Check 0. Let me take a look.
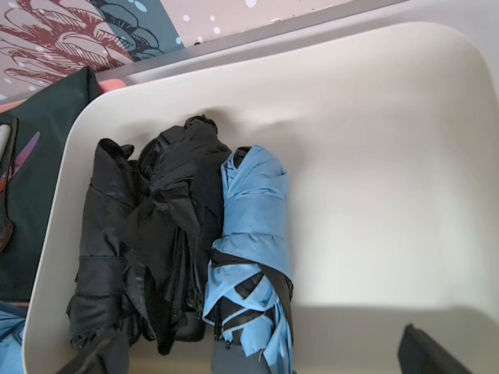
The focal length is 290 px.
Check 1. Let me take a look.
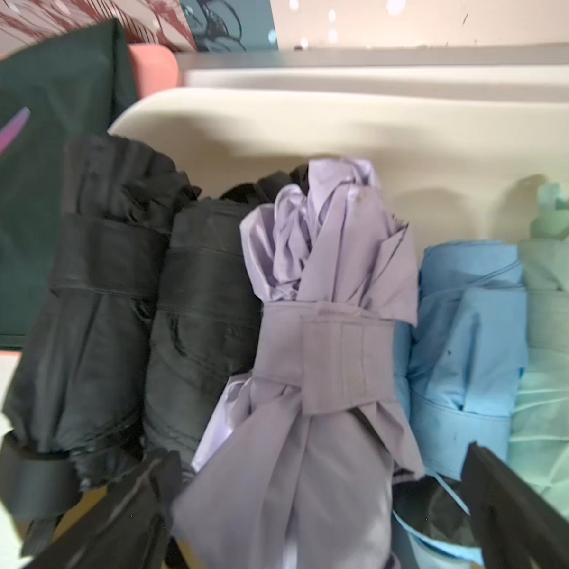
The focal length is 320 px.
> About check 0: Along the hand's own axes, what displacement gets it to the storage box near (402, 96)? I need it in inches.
Right: 5.2 in; up: 1.3 in; forward: 8.4 in
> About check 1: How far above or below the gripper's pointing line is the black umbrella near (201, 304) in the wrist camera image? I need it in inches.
Up: 0.5 in
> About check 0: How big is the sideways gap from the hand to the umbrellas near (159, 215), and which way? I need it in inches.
Left: 3.3 in
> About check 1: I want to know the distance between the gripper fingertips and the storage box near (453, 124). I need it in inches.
~7.3 in
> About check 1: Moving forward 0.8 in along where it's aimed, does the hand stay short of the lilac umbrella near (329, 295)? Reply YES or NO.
YES
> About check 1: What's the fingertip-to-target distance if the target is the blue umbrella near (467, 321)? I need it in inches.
~3.8 in
